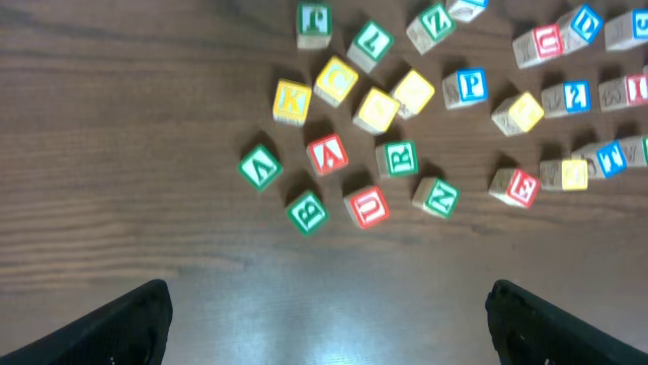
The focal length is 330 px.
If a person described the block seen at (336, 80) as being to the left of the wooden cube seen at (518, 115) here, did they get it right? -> Yes
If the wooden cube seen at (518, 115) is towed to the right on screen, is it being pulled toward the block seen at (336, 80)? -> No
